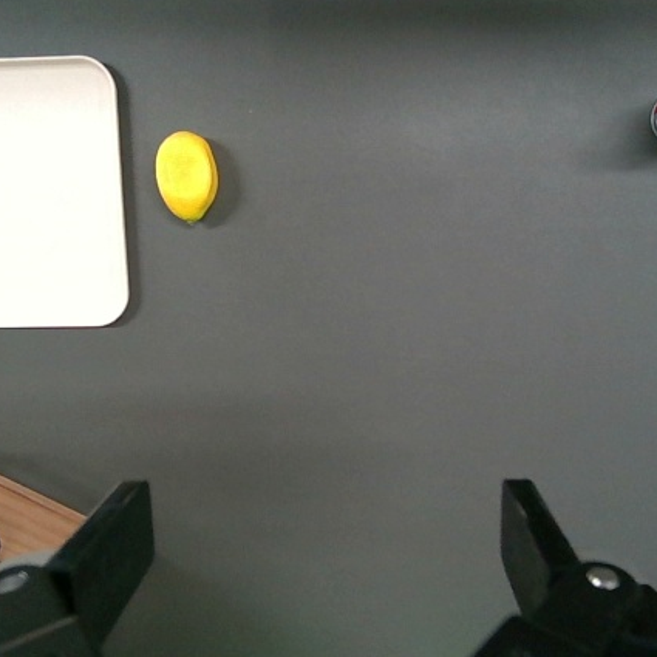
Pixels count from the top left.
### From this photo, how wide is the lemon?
56 millimeters.

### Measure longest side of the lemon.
84 millimeters.

